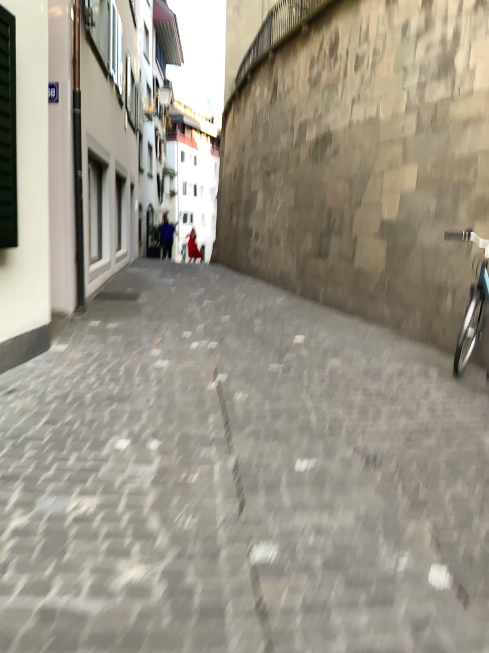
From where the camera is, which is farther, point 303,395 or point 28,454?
point 303,395

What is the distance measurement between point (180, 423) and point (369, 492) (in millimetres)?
1265

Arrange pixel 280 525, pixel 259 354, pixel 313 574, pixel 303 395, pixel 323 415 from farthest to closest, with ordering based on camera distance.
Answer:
pixel 259 354
pixel 303 395
pixel 323 415
pixel 280 525
pixel 313 574

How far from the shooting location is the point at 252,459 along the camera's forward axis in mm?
2883

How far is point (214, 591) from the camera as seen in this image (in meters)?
1.84

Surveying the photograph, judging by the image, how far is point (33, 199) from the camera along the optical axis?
412cm

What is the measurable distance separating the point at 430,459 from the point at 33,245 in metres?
3.21

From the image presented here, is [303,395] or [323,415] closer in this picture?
[323,415]

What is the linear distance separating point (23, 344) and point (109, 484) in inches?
84.0

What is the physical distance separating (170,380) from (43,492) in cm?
185

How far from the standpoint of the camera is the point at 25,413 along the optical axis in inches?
128

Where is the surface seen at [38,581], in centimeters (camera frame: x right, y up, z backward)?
(-68, -87, -180)

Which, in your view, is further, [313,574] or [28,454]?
[28,454]

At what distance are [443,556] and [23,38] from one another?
411 cm

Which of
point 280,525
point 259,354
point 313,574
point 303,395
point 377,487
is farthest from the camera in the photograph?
point 259,354

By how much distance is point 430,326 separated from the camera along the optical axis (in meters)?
4.98

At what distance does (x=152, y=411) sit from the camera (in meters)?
3.50

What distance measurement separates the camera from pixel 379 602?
1.81 m

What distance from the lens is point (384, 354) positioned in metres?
4.80

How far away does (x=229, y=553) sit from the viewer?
2.06 m

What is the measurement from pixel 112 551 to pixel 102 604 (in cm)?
29

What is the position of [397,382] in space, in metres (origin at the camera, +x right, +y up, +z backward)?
(1.17, -0.48, -4.14)

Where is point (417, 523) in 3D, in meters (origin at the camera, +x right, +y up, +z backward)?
(0.74, -0.86, -2.30)
